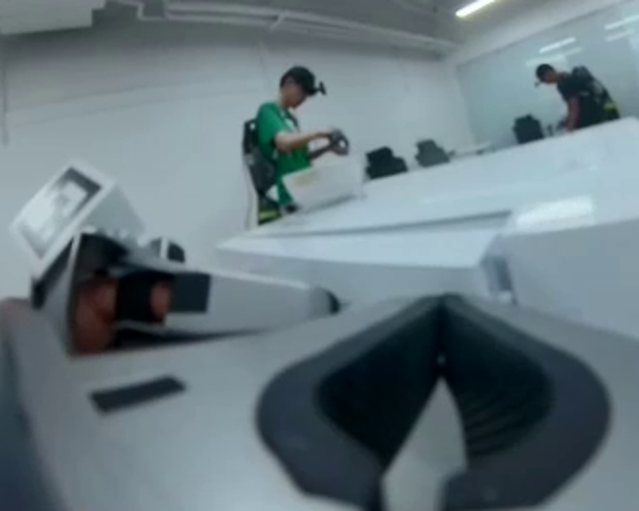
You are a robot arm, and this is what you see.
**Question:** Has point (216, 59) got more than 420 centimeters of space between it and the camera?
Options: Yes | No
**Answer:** No

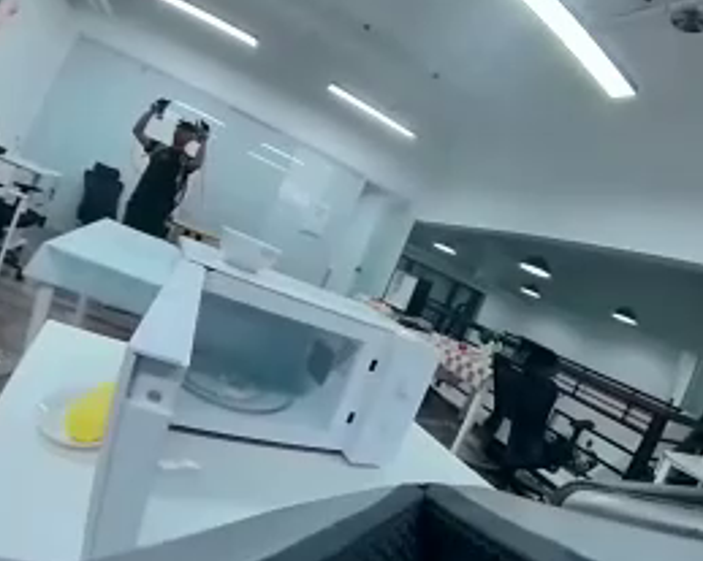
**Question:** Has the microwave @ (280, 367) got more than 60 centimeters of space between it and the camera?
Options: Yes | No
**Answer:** Yes

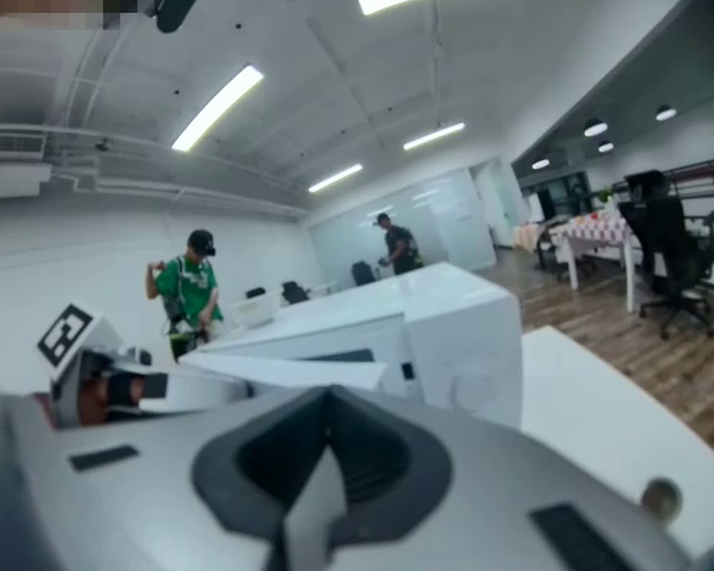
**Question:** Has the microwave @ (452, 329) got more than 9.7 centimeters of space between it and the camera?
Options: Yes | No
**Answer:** Yes

